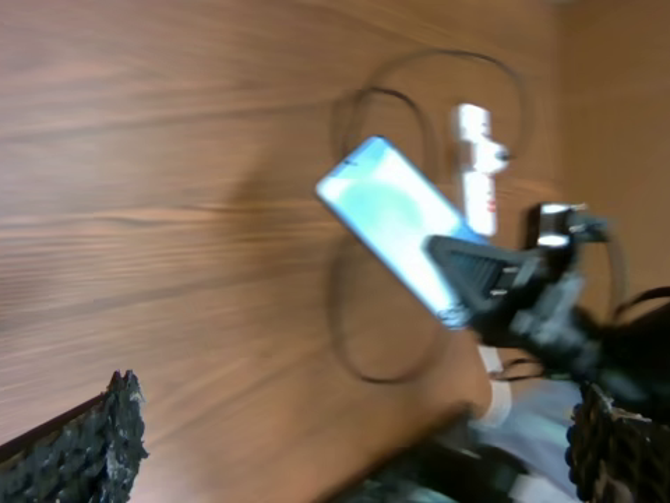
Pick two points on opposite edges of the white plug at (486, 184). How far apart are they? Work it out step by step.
True span: about 21.8 cm
Edges: (478, 106), (492, 235)
Span in pixels = sqrt((492 - 478)^2 + (235 - 106)^2) = 130 px
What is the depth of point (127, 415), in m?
0.090
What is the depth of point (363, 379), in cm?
60.4
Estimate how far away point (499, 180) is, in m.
0.833
